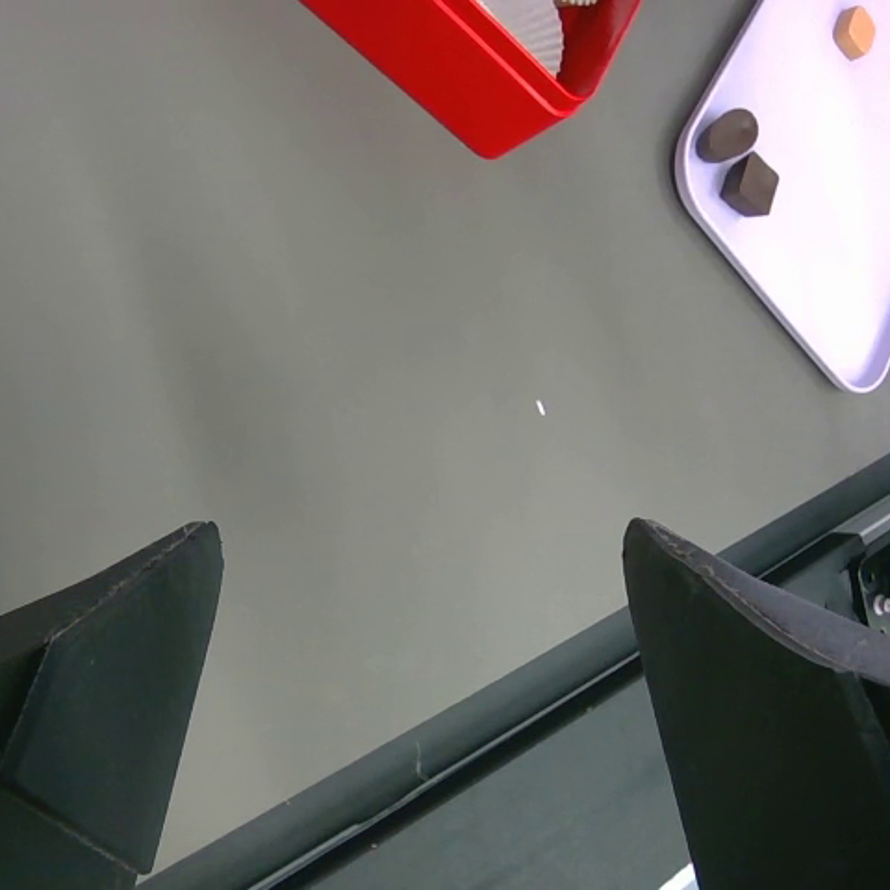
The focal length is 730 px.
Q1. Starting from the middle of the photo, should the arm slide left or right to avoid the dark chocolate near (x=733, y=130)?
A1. Left

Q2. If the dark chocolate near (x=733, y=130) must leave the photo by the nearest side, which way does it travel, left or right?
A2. Right

